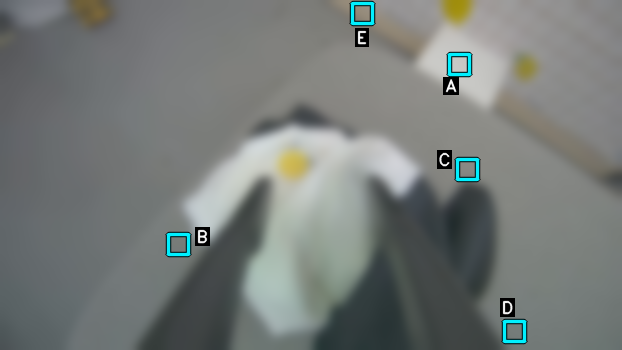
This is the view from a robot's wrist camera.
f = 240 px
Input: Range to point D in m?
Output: 0.191 m
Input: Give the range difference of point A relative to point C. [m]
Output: 0.346 m
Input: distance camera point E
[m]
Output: 0.751 m
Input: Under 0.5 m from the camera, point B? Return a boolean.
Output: true
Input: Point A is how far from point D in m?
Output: 0.606 m
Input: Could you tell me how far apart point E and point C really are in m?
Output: 0.697 m
